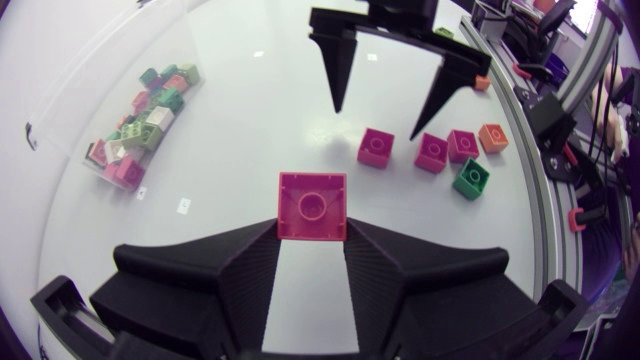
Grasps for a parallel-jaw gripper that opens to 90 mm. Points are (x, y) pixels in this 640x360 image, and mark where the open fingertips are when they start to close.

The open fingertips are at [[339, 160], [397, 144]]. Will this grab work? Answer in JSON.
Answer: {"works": false, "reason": "blocked"}

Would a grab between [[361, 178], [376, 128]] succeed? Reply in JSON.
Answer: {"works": true}

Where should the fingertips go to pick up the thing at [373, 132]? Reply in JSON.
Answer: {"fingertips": [[367, 123], [381, 189]]}

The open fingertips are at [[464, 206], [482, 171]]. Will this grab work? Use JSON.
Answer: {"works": true}

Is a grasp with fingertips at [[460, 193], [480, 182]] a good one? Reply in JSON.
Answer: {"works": false, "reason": "too_narrow"}

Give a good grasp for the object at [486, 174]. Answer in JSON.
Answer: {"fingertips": [[451, 172], [480, 198]]}

